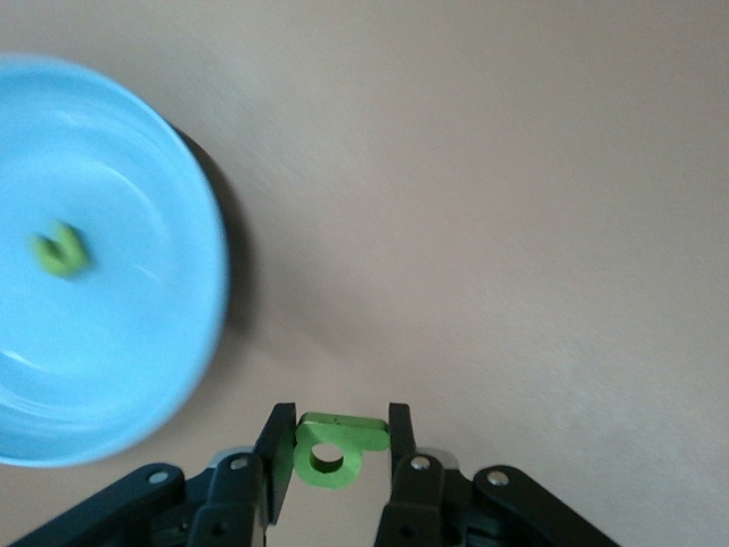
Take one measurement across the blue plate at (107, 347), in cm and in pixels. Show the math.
Real span ≈ 17.9 cm
Edge pixels: (113, 82), (113, 452)
Apparent span = 452 - 82 = 370 px
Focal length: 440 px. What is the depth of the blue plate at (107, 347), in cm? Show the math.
Depth = focal length · real span / apparent span = 440 · 17.9 / 370 = 21.3 cm
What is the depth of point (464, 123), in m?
0.224
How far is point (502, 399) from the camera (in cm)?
22.8
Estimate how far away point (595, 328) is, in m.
0.224
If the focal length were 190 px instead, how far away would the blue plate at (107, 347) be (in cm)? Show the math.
Depth = focal length · real span / apparent span = 190 · 17.9 / 370 = 9.2 cm
